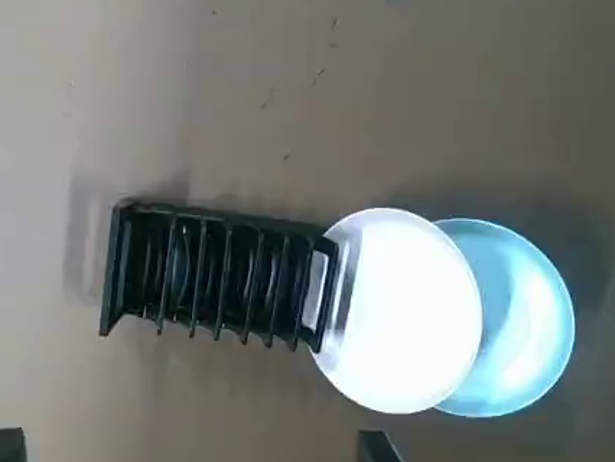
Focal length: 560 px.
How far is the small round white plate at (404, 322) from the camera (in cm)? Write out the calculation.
True size ≈ 18.1 cm
Opposite edges: (390, 411), (411, 214)
Size in the image = sqrt((411 - 390)^2 + (411 - 214)^2) = 198 px
Depth = focal length * true size / size in the image = 560 * 18.1 / 198 = 51.2 cm
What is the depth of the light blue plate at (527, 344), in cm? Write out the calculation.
True size ≈ 17.1 cm
Opposite edges: (505, 227), (505, 413)
Size in the image = 413 - 227 = 186 px
Depth = focal length * true size / size in the image = 560 * 17.1 / 186 = 51.5 cm
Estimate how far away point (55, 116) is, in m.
0.546
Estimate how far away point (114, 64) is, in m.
0.540
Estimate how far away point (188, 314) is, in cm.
54.9
